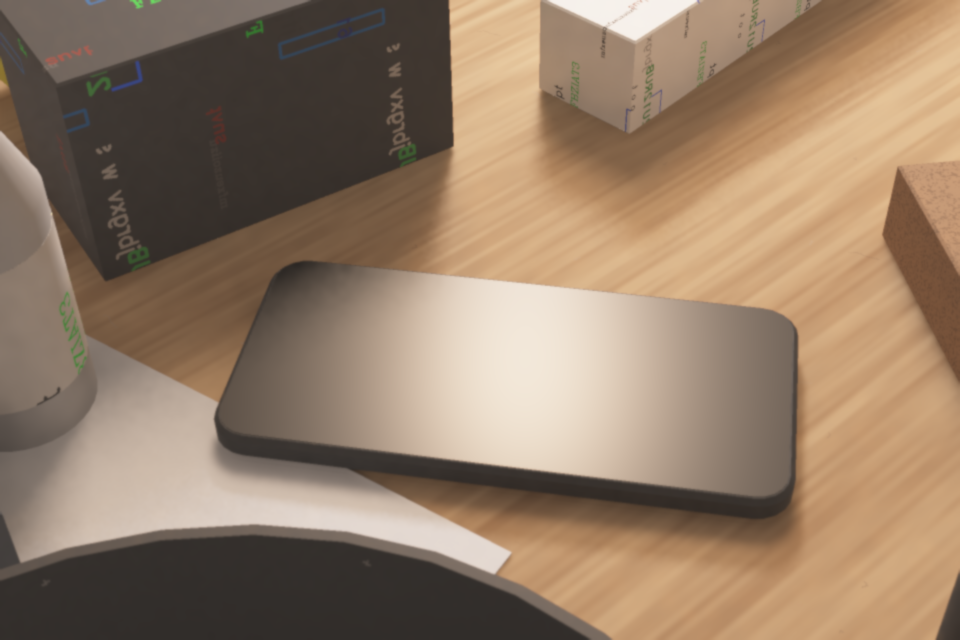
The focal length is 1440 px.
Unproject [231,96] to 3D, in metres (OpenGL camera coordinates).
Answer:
(-0.076, 0.068, -0.438)

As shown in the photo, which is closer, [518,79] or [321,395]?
[321,395]

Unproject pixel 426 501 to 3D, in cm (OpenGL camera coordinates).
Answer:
(-1.4, -4.9, -38.7)

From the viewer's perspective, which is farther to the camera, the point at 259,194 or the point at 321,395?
the point at 259,194

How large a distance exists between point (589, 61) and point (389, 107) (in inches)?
2.97

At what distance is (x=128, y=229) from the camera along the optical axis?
1.463 feet

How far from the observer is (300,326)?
0.424 meters

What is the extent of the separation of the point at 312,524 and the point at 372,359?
2.20 inches

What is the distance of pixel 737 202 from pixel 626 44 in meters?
0.065

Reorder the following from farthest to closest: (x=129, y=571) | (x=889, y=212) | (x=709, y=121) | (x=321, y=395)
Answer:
(x=709, y=121), (x=889, y=212), (x=321, y=395), (x=129, y=571)

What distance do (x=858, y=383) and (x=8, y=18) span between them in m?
0.273

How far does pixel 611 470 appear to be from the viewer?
0.382 m

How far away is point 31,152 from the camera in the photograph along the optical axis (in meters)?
0.478

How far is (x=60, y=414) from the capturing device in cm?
40.0

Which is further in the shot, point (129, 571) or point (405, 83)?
point (405, 83)

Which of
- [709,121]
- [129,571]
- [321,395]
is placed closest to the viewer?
[129,571]

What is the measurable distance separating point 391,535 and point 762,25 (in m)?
0.269

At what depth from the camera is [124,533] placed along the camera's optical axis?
1.244 feet

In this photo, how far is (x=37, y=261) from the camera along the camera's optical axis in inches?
14.55

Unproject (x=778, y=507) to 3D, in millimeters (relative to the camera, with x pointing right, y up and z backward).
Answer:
(78, -49, -376)

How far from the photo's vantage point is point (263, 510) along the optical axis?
384mm

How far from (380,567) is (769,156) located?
0.243 meters

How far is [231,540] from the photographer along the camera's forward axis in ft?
1.053
